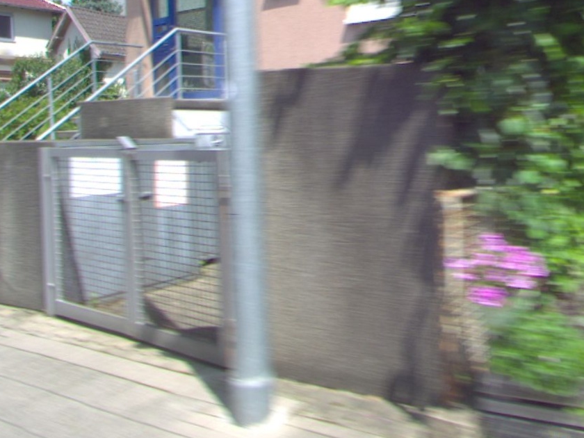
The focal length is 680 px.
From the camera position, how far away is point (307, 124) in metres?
3.58

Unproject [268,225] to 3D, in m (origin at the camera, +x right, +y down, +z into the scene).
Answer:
(-0.11, 0.03, 3.67)

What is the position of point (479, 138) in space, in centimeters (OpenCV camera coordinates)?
(89, -36, 316)

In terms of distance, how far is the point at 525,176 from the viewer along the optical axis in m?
3.63

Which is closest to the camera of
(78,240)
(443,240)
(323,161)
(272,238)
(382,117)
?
(443,240)

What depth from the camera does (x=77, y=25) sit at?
34611 mm

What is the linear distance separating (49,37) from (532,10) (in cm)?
3584

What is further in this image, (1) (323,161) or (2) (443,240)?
(1) (323,161)

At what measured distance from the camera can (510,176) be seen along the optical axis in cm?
325

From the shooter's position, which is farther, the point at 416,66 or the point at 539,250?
the point at 539,250

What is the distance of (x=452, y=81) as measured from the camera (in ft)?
10.2

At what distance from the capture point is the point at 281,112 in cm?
366

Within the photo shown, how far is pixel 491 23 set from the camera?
3088mm

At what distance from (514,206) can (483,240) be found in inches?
8.9

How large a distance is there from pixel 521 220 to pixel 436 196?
1.96 ft

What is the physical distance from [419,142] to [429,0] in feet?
2.40

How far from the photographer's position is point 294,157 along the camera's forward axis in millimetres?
3657

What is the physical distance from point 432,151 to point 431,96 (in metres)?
0.26

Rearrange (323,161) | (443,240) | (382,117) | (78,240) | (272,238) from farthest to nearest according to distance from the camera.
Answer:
(78,240), (272,238), (323,161), (382,117), (443,240)

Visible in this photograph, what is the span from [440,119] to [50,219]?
11.2 ft

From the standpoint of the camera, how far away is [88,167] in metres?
5.64

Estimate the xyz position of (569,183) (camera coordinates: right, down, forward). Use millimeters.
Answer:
(1807, -208, 4230)
